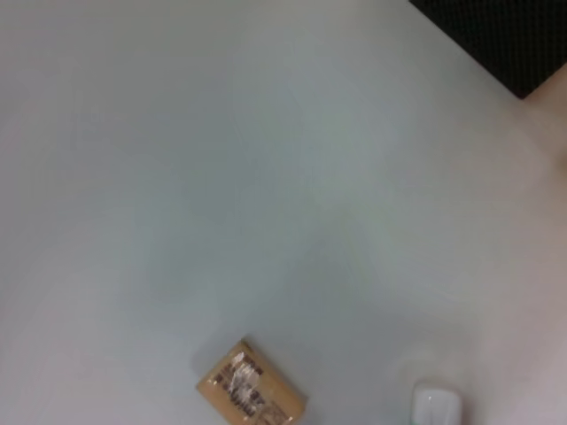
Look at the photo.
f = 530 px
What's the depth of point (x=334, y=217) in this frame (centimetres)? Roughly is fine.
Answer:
20 centimetres.
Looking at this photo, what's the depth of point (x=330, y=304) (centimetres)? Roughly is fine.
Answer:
Approximately 19 centimetres.
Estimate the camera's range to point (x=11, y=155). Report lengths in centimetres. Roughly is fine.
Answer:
It's 21 centimetres away.
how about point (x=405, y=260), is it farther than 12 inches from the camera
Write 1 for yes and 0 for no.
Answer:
0
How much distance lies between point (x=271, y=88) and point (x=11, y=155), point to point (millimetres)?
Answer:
102 millimetres
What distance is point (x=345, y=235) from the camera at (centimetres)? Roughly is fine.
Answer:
I'd estimate 20 centimetres.
